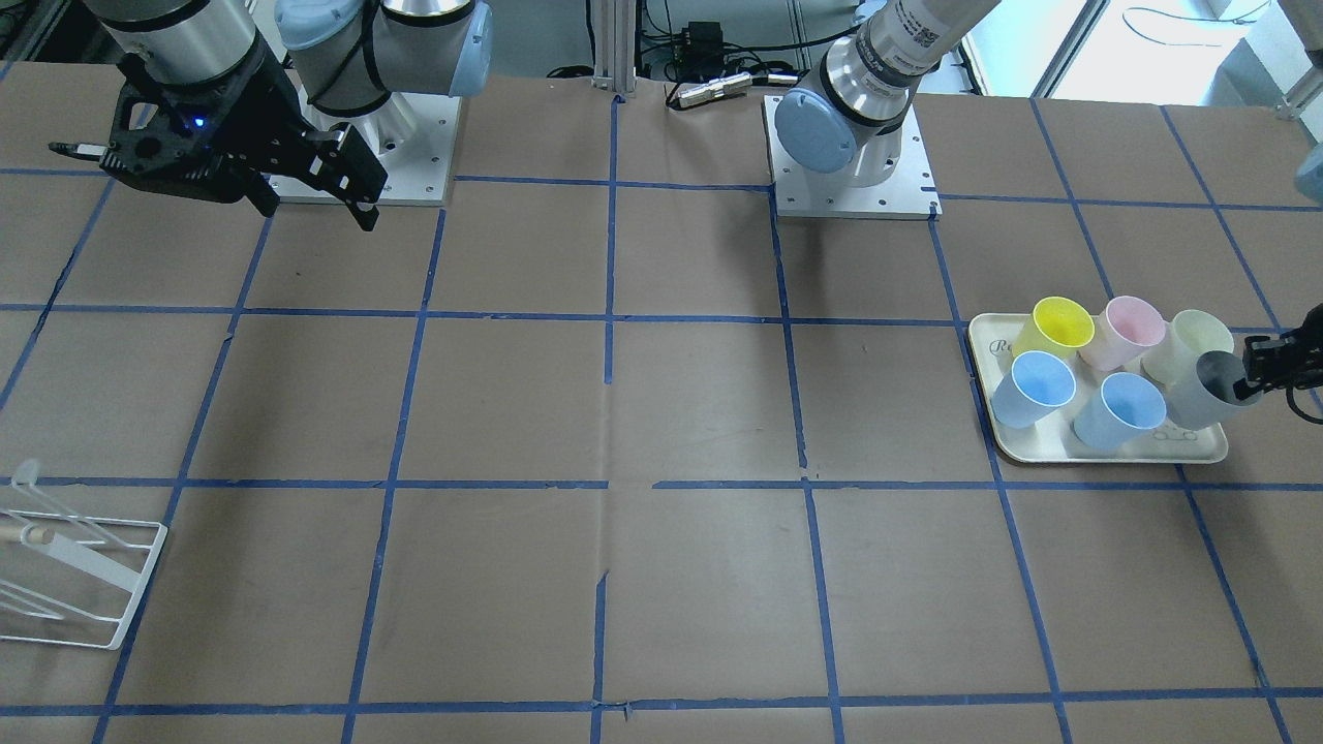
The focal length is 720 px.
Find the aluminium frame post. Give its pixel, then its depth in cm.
(615, 69), 116.0 cm
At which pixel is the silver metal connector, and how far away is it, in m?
(718, 87), 1.182 m
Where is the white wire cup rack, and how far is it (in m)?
(66, 578), 0.769 m
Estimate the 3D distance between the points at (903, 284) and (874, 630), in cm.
48.8
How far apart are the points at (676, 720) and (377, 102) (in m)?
0.880
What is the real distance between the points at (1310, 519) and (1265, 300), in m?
0.340
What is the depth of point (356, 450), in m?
0.859
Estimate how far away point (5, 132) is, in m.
1.083
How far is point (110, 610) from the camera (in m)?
0.749
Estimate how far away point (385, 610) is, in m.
0.768
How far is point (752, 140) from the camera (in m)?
1.147
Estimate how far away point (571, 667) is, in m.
0.747
